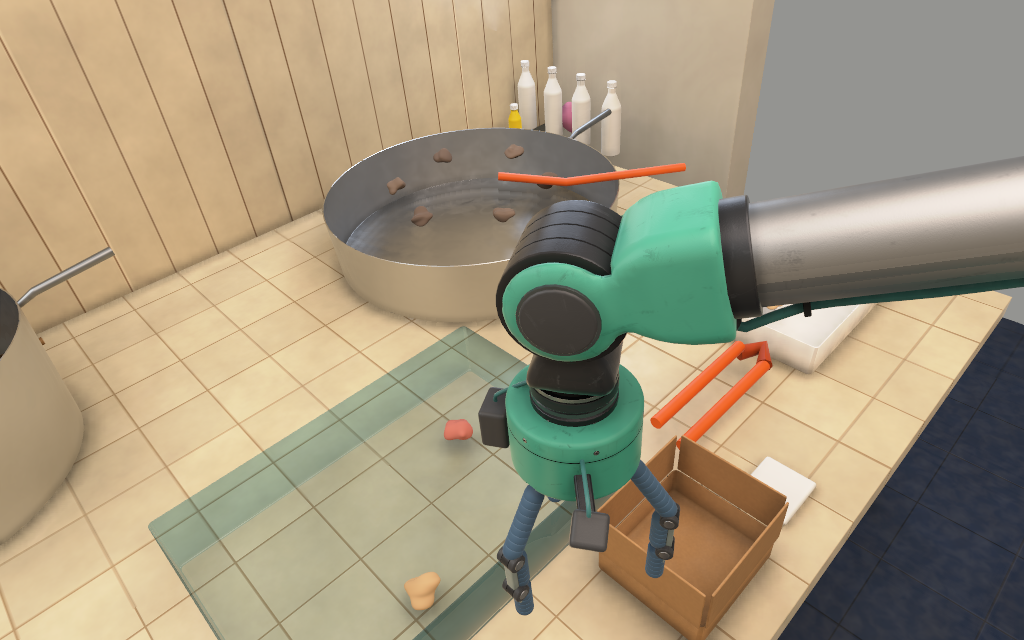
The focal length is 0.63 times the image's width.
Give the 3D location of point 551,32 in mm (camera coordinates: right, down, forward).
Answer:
(159, -1155, 2644)

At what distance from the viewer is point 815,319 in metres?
1.58

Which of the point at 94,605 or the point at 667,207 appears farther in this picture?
the point at 94,605

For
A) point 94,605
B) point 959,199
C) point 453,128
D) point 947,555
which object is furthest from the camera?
point 453,128

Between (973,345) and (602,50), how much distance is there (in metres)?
1.65

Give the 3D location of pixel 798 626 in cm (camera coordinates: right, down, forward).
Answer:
(80.7, 86.3, 185.3)

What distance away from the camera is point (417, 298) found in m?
1.64

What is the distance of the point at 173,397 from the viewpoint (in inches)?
60.17

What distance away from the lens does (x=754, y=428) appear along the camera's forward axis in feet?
4.36

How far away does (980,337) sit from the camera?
1493mm

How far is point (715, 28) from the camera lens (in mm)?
2145

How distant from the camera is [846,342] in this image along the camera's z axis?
4.959 feet

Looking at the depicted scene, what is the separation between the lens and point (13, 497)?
1234 millimetres

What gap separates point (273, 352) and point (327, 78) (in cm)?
93.5

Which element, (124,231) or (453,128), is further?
(453,128)

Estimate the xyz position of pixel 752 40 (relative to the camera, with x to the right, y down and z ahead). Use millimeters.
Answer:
(770, -895, 2107)

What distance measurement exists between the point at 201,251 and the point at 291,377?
700 millimetres

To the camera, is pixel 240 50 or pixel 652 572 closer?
pixel 652 572

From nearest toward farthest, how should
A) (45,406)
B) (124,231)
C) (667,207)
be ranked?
(667,207) < (45,406) < (124,231)

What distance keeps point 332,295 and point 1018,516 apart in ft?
7.27

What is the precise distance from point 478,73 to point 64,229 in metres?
1.46

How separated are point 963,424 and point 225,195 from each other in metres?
2.63

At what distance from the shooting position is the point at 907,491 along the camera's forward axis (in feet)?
7.13
